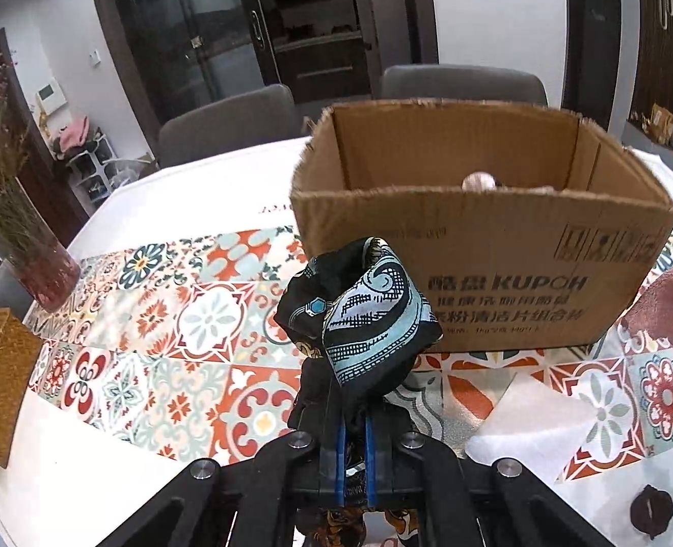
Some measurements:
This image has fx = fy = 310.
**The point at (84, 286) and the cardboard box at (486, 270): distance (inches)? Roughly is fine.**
about 24 in

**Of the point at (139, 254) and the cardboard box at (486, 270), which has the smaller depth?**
the cardboard box at (486, 270)

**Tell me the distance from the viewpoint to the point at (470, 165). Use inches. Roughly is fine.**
about 10 in

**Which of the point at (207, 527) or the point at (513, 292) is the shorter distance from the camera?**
the point at (207, 527)

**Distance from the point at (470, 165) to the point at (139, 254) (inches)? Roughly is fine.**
about 19 in

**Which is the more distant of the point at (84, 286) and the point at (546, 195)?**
the point at (84, 286)

